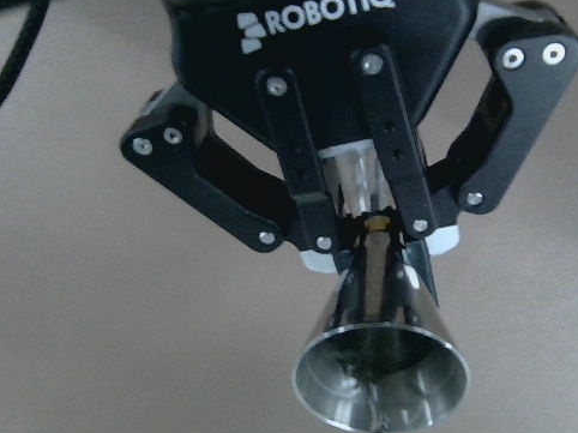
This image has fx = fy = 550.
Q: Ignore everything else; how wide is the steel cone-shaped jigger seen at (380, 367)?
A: 1.8 inches
